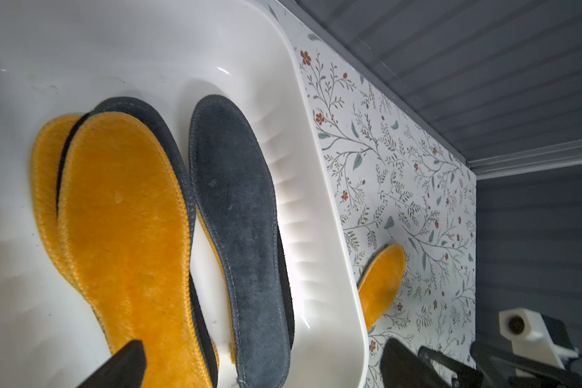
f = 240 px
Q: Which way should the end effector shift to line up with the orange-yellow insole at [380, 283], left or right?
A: right
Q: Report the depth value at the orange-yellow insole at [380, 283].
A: ~14.4 inches
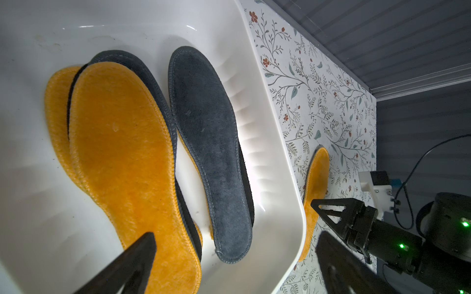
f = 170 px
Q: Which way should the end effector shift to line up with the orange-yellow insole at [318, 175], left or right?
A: right
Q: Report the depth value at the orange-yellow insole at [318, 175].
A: ~14.8 inches
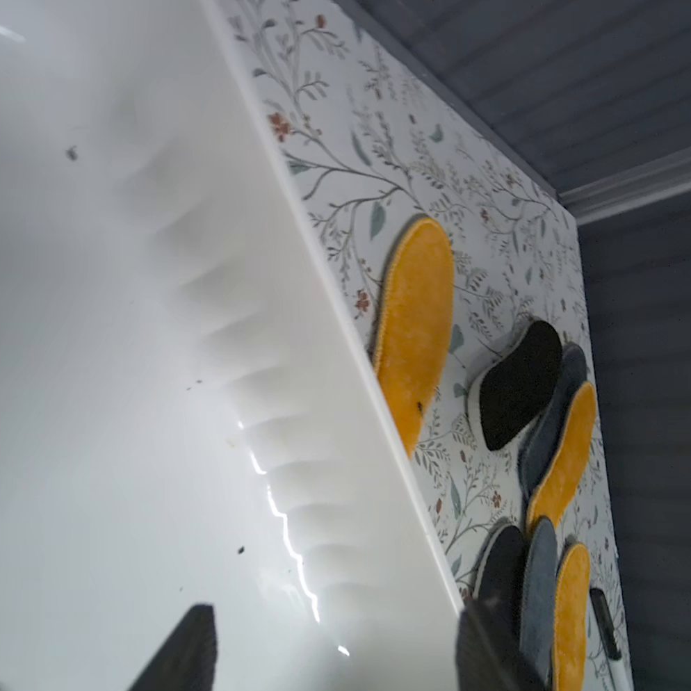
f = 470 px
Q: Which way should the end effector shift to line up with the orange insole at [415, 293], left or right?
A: right
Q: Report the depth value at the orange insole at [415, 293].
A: ~13.0 inches
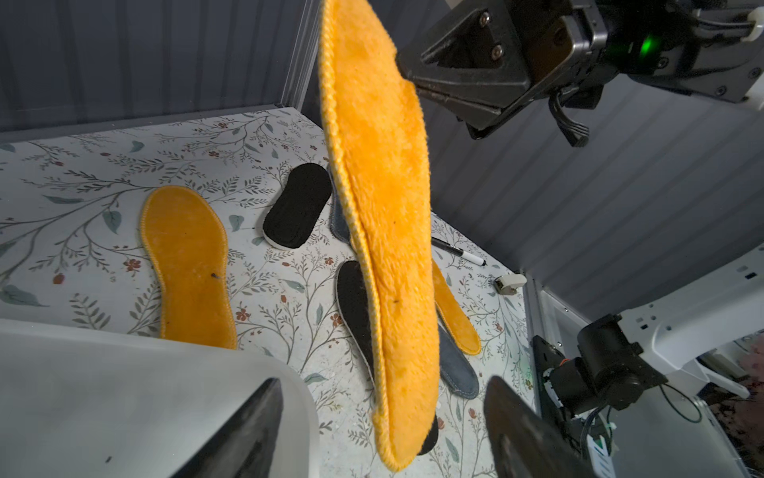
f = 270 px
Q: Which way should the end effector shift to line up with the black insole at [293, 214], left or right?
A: left
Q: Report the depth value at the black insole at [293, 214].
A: ~16.3 inches
